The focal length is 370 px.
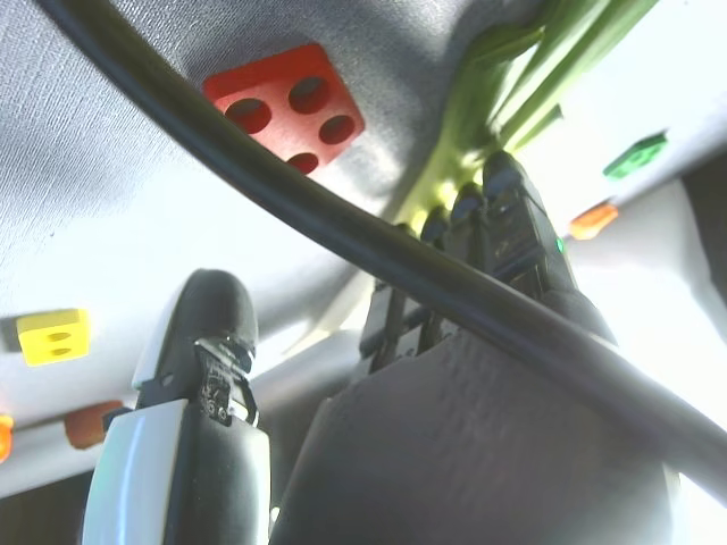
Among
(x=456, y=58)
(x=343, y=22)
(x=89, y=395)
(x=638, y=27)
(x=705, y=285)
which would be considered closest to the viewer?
(x=343, y=22)

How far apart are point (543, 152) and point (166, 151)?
0.205 m

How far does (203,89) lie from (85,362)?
0.212 m

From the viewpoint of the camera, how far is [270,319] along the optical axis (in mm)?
305

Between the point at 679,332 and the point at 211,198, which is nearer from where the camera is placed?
the point at 211,198

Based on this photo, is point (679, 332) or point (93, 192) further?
point (679, 332)

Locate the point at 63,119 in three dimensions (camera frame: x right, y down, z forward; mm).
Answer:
(-82, -42, 92)

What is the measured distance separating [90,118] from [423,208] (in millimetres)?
138

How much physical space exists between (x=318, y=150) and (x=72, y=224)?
0.088 meters

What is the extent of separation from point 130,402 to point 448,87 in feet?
1.251

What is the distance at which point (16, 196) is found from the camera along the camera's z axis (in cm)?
10.6

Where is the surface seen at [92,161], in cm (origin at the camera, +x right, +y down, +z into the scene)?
(-8.6, -3.6, 10.7)

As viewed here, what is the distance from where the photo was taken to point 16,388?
0.712ft

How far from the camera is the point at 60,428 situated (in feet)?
1.076

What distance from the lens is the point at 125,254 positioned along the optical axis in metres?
0.151

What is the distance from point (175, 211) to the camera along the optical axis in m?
0.140

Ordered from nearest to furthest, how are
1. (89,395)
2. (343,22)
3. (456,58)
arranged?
(343,22) < (456,58) < (89,395)

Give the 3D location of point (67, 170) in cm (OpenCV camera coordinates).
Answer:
(-9.3, -3.3, 10.6)

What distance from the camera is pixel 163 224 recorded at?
144 mm

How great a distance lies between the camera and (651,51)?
17.3cm

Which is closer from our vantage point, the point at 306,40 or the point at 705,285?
the point at 306,40

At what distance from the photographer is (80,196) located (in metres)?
0.116

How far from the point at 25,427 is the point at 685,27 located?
1.642ft
